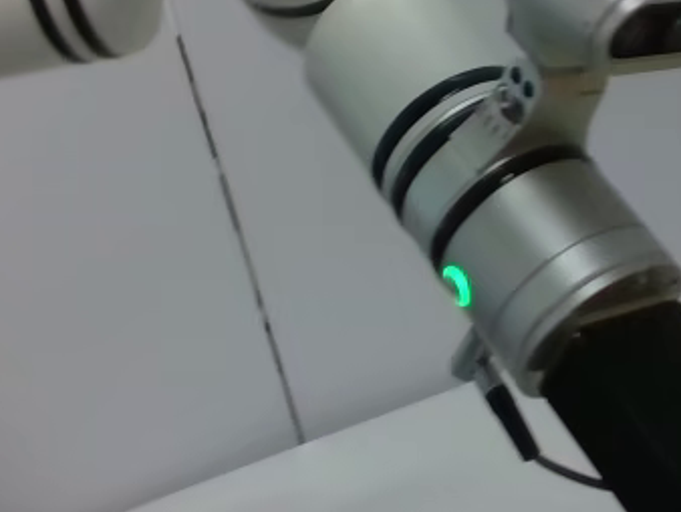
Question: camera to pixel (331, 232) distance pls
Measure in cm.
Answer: 96

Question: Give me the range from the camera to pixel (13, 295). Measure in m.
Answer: 0.93

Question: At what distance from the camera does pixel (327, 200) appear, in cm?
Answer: 96

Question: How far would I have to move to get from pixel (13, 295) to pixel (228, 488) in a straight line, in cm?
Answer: 21

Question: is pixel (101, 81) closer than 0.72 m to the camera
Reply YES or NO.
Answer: NO

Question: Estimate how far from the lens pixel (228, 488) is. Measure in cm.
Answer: 92

